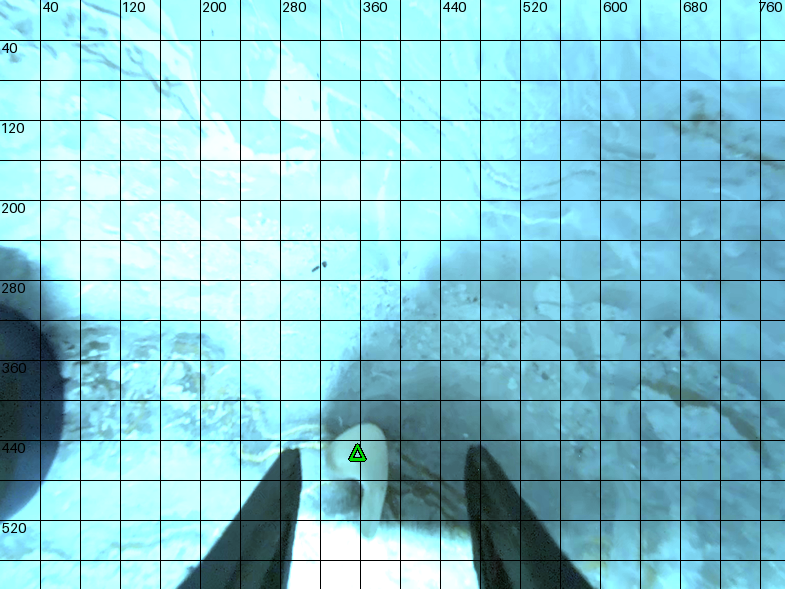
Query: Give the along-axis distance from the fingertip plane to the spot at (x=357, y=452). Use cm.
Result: 0.8
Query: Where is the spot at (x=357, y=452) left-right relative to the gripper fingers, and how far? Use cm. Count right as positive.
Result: -0.9
